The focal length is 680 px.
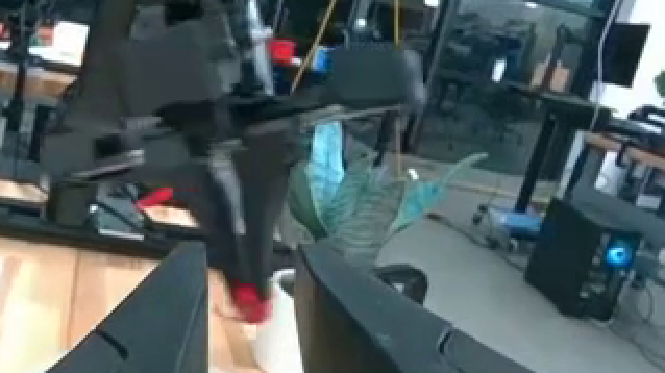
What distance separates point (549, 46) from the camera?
4711mm

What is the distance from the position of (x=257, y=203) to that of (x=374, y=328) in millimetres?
236

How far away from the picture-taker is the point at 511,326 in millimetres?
3094

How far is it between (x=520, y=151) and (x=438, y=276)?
1.681 m

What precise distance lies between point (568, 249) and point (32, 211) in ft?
10.433

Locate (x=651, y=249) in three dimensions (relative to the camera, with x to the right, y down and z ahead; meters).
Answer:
(1.468, 0.287, 3.538)

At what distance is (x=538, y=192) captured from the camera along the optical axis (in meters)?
4.423

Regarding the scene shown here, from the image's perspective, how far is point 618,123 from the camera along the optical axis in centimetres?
411.1

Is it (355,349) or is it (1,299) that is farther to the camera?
(1,299)

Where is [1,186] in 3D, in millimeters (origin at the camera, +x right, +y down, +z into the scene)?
(-404, 1, 775)

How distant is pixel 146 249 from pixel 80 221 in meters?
0.079

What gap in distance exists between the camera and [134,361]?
0.217ft

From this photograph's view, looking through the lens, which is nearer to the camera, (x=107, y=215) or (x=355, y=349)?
(x=355, y=349)

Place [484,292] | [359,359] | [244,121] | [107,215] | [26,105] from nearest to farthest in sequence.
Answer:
[359,359], [244,121], [107,215], [26,105], [484,292]

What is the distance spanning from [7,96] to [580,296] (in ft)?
9.055

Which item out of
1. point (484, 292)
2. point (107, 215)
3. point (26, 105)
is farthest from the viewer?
point (484, 292)

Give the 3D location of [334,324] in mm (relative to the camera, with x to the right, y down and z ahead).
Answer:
(0, 18, 92)

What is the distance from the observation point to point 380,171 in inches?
22.76

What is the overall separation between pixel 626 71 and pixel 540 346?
183.4 cm

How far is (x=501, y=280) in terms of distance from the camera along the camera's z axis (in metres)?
3.635

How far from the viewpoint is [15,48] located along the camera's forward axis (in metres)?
1.644

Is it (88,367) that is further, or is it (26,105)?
(26,105)

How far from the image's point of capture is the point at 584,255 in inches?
135.46
